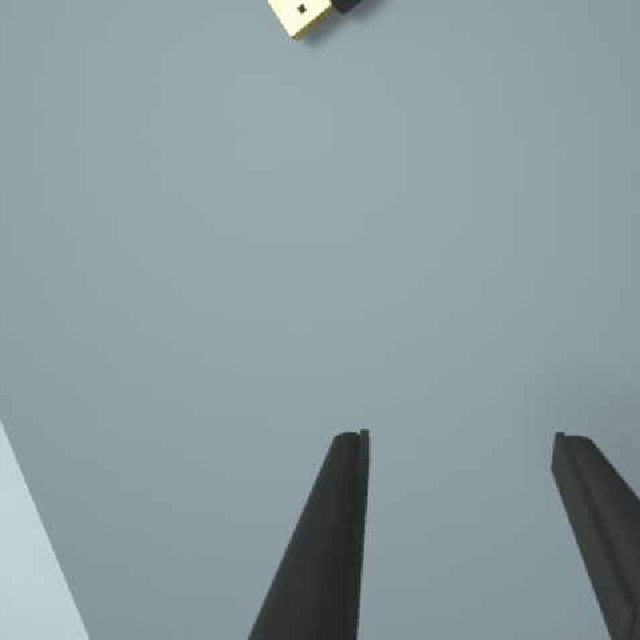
From the wrist cam's point of view, where is the surface at (x=55, y=254) relative to the gripper's aim, horizontally and vertically?
Before approaching the surface at (x=55, y=254), the arm must first move 105 millimetres left and 2 millimetres up.

Estimate the left/right move needed to align the gripper with the surface at (x=108, y=611).
Laterally, the surface at (x=108, y=611) lies away from the gripper tips by 102 millimetres left.

Q: in the gripper's frame, how should the end effector translate to align with the surface at (x=48, y=506)?
In the wrist camera view, aligning the jaws with the surface at (x=48, y=506) takes a move of 118 millimetres left and 77 millimetres down.

